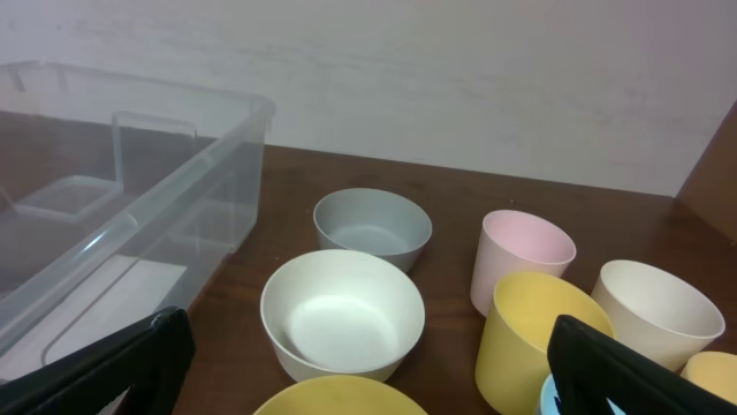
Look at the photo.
The distance from the camera to point (469, 319) is 333 mm.
As for point (359, 19) and point (278, 119), the farther away is point (278, 119).
As the crow flies, point (359, 19) to point (339, 332) is 415 mm.
